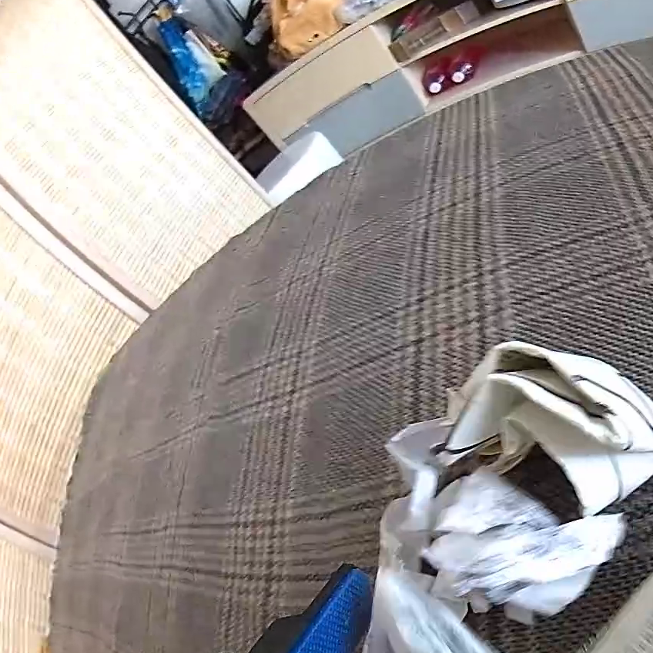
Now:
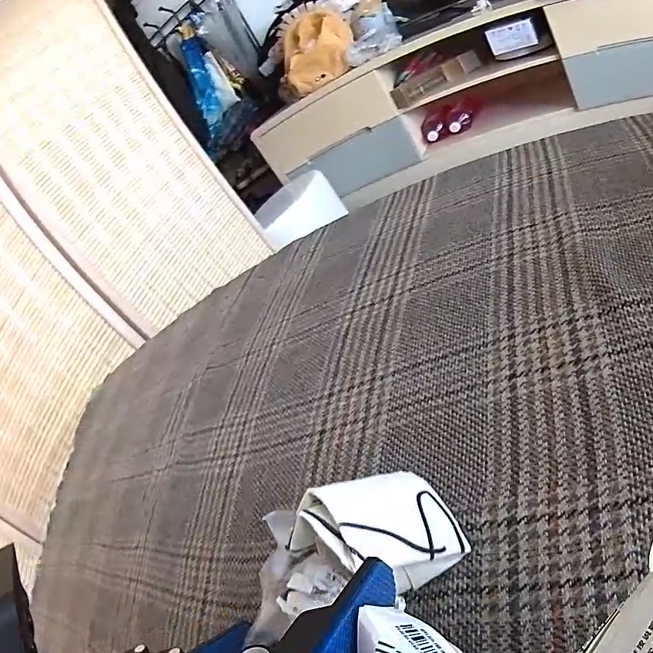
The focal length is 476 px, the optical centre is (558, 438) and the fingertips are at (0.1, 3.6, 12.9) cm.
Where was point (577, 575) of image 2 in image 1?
out of view
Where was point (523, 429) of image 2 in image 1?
out of view
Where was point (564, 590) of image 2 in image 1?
out of view
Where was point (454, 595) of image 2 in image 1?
out of view
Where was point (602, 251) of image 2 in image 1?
out of view
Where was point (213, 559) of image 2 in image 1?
[276, 521]
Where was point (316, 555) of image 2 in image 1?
[488, 467]
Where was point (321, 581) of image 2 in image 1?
[490, 512]
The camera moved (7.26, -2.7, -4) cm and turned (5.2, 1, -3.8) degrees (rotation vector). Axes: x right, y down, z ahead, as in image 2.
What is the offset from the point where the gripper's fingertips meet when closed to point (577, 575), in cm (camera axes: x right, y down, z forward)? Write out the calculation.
In image 1: out of view, so can't triangulate
Depth by eye ~ 17.2 cm
Right of the camera ~ 0.7 cm
Down from the camera ~ 5.1 cm
Offset = (right, down, depth) - fingertips = (0.7, 5.1, 17.2) - (0.1, 3.6, 12.9) = (0.6, 1.5, 4.3) cm
Would the fingertips close on that exact spot? no
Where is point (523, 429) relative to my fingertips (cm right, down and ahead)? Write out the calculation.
In image 1: out of view, so can't triangulate
Depth by eye ~ 21.4 cm
Right of the camera = (x - centre x) * depth / focal length = (523 - 558) * 21.4 / 476 = -1.6 cm
Down from the camera = (y - centre y) * depth / focal length = (429 - 438) * 21.4 / 476 = -0.4 cm
Offset = (right, down, depth) - fingertips = (-1.6, -0.4, 21.4) - (0.1, 3.6, 12.9) = (-1.7, -4.0, 8.5) cm
Would the fingertips close on that exact spot? no
